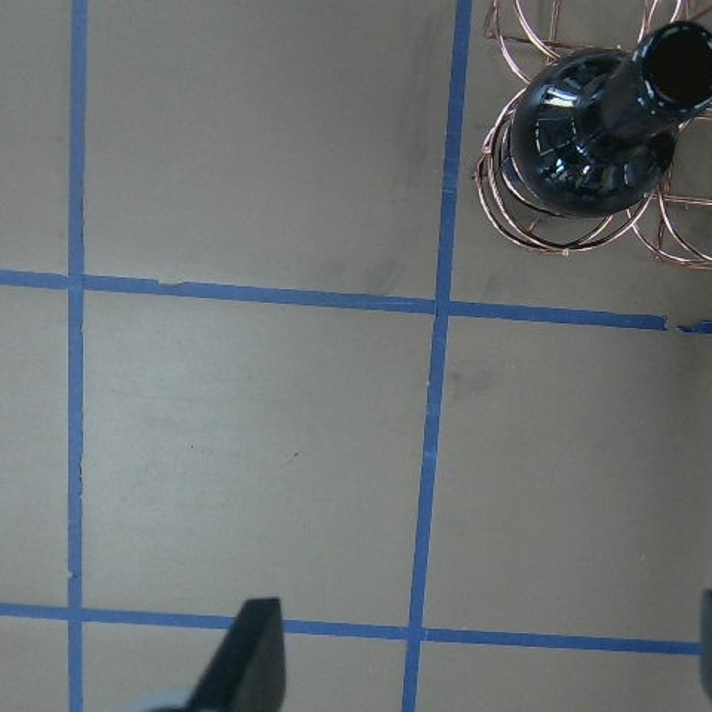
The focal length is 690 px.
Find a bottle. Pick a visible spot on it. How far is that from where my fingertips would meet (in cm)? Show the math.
Where the fingertips would meet: at (488, 609), depth ≈ 16.0 cm
Bottle: at (600, 117), depth ≈ 25.1 cm
Forward = object depth - fingertip depth = 25.1 - 16.0 = 9.1 cm
Right of the fingertips ≈ 4.7 cm
Down from the fingertips ≈ -14.6 cm
Straight-line distance = √(forward² + right² + down²) = √(9.1² + 4.7² + (-14.6)²) = 17.8 cm
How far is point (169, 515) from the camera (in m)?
0.483
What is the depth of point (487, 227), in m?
0.457
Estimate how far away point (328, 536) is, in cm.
48.7
